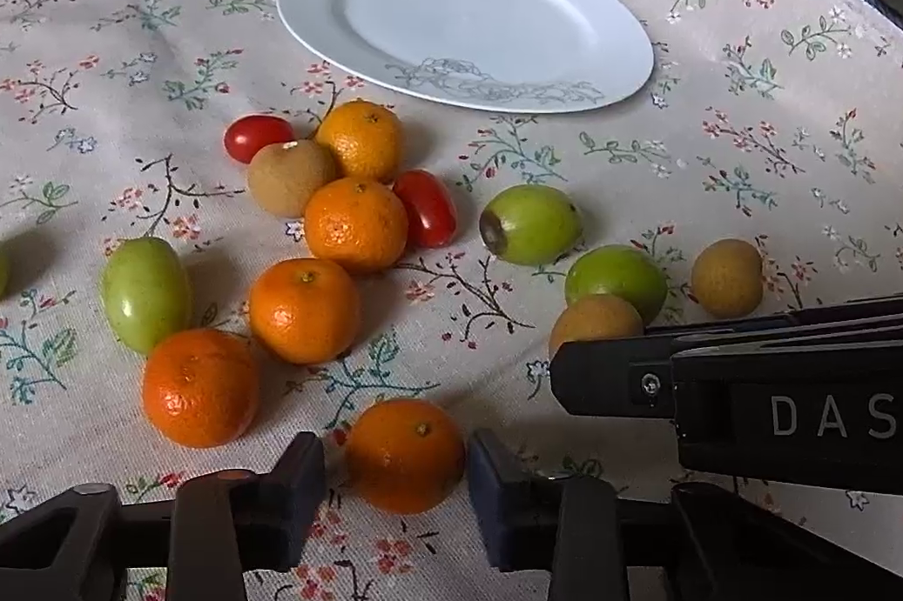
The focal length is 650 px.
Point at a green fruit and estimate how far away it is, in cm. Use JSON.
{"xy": [144, 288], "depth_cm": 17.6}
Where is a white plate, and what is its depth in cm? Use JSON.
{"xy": [459, 21], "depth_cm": 33.2}
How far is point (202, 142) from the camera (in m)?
0.252
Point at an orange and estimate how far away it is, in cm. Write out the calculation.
Position in the image: (203, 374)
Edge pixels: (200, 329), (200, 447)
Span in pixels = 447 - 329 = 118 px
Real span ≈ 3.1 cm
Depth = focal length · real span / span in pixels = 650 · 3.1 / 118 = 17.1 cm
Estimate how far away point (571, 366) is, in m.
0.157
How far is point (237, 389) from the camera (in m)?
0.162
